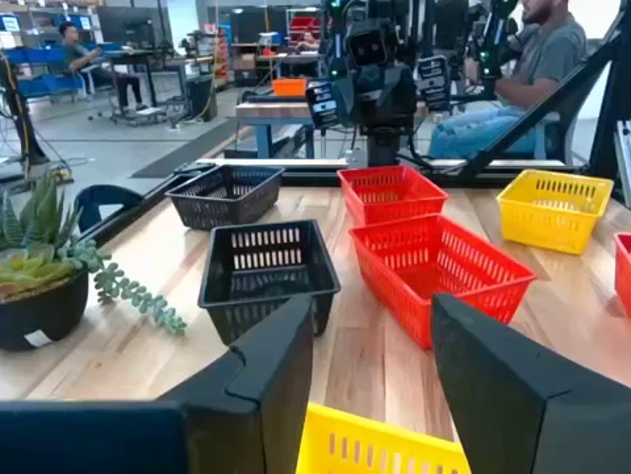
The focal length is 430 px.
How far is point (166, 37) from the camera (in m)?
3.758
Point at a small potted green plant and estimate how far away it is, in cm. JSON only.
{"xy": [16, 265], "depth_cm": 33.7}
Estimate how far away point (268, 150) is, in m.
1.784
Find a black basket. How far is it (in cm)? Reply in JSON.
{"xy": [224, 184], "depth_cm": 71.4}
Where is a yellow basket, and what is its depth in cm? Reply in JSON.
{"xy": [352, 445], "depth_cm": 22.6}
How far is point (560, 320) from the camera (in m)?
0.384
